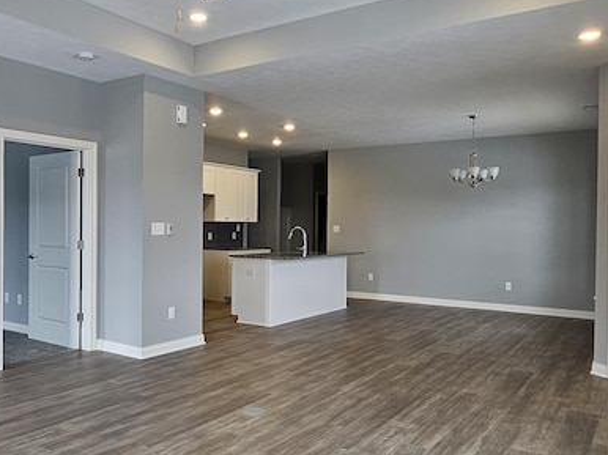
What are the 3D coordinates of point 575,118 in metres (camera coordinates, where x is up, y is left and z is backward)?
(1.38, -3.42, -7.31)

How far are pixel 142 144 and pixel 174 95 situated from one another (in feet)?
2.07

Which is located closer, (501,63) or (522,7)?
(522,7)

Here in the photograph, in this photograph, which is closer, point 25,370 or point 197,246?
point 25,370

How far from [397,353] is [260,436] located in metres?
2.63

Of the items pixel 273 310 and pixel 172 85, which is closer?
pixel 172 85

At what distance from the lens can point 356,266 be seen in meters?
10.0

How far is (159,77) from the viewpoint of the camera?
513 cm

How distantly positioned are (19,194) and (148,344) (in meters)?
2.61

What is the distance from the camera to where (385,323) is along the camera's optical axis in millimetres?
7360

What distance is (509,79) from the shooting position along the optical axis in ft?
17.6

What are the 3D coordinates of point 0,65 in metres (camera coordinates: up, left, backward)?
(1.37, 2.57, -4.46)

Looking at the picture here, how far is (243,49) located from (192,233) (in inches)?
77.3

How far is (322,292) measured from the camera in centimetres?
804

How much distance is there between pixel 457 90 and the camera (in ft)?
19.0

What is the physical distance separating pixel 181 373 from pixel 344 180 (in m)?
6.19

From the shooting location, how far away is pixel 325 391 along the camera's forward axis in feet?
14.0

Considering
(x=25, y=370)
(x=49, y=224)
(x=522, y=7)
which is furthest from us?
(x=49, y=224)

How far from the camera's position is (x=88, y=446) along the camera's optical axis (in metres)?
3.04

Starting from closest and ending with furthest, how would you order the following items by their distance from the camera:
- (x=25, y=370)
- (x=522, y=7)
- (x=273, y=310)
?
(x=522, y=7) → (x=25, y=370) → (x=273, y=310)

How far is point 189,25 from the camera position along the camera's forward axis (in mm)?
4563

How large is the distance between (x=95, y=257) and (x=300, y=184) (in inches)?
345

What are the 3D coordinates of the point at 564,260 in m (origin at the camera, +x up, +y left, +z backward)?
(-0.48, -3.76, -8.34)
